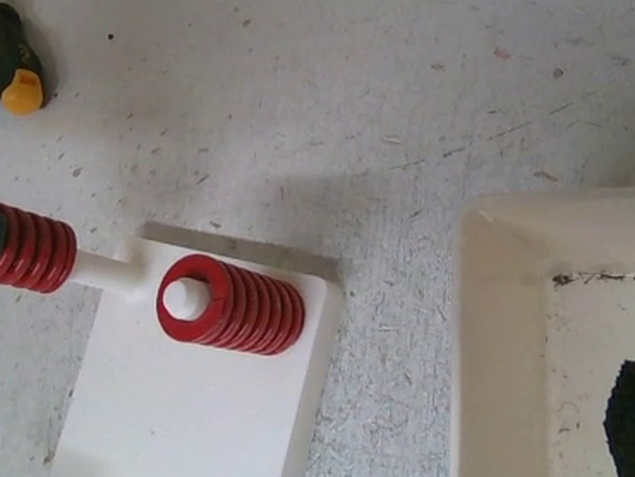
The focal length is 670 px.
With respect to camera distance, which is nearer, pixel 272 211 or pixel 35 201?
pixel 272 211

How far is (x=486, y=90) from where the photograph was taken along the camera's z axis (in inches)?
10.19

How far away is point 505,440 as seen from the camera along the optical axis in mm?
192

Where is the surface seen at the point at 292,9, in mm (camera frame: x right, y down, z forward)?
(-12, -112, 316)

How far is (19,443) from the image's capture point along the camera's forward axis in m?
0.341

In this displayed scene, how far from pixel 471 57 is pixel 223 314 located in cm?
14.2

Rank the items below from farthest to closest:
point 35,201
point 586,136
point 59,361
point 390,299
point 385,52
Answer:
point 35,201
point 59,361
point 385,52
point 390,299
point 586,136

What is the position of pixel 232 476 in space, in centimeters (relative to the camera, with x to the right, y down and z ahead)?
(-3.3, 9.0, 26.2)

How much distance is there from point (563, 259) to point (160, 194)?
0.194m

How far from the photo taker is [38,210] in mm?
376

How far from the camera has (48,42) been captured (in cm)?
41.0

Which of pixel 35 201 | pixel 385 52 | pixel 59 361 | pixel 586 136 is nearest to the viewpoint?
pixel 586 136

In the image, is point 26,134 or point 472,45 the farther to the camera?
point 26,134

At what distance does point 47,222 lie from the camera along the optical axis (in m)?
0.234

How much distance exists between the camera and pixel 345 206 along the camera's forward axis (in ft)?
0.915

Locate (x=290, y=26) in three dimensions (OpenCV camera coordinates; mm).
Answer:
(-13, -102, 315)

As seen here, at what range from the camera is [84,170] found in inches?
14.36

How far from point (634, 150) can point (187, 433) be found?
20.0 centimetres

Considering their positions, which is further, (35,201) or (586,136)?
(35,201)

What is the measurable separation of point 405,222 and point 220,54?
140 mm

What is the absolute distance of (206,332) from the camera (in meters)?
0.220

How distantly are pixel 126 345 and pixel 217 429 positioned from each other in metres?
0.064

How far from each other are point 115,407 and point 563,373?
0.188 meters
